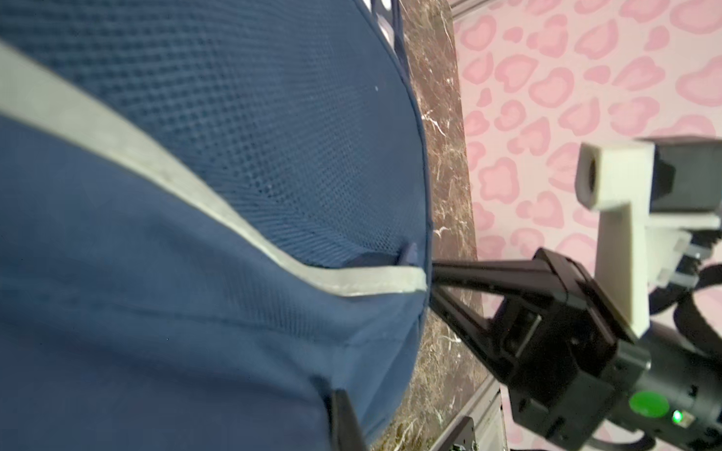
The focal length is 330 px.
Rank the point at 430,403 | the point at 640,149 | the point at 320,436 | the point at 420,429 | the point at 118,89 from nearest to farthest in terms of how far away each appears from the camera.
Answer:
1. the point at 118,89
2. the point at 320,436
3. the point at 640,149
4. the point at 420,429
5. the point at 430,403

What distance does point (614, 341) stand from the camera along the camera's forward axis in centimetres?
17.4

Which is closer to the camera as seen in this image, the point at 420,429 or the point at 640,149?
the point at 640,149

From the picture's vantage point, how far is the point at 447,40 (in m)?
0.666

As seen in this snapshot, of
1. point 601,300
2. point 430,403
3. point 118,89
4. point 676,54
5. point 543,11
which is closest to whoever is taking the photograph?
point 118,89

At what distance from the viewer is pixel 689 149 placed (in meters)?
0.163

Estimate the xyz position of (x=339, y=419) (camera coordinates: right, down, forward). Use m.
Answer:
(-0.006, 0.043, 0.078)

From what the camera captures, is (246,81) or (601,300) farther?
(601,300)

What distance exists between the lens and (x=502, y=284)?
0.664 feet

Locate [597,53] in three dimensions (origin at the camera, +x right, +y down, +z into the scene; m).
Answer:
(0.431, -0.298, 0.661)

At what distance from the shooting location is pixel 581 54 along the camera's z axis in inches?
26.54

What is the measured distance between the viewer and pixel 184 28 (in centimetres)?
5.3

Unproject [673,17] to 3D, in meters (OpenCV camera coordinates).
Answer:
(0.515, -0.325, 0.613)

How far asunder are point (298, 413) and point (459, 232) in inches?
21.76

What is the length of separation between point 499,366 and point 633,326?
68 millimetres

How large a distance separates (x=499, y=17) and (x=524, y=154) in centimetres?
29.1

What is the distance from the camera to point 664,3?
61.9 centimetres

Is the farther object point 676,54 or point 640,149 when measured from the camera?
point 676,54

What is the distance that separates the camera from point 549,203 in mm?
693

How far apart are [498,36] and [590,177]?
69.1 cm

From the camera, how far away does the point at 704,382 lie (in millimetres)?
184

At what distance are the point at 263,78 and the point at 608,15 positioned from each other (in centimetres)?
81.9

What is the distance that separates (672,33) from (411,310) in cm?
75.7
